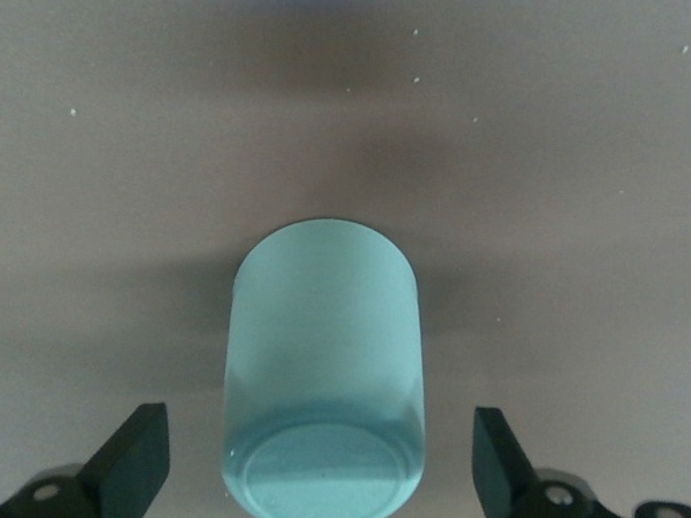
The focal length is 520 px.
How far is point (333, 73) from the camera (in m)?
0.17
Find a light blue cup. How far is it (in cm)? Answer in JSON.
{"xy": [325, 416], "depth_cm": 13.0}
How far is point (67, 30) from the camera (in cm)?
16.2
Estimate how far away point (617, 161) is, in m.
0.19
